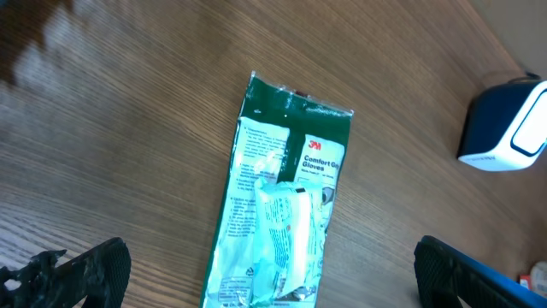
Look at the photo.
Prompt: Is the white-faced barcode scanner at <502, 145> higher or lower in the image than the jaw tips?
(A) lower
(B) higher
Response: B

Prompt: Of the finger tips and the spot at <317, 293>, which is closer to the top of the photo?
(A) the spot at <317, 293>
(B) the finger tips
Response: B

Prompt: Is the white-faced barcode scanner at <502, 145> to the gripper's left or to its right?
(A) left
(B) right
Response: B

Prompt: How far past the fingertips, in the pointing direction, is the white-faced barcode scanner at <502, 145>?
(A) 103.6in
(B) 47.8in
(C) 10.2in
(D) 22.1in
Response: C

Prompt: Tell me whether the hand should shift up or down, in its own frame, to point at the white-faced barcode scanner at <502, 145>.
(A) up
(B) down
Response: B

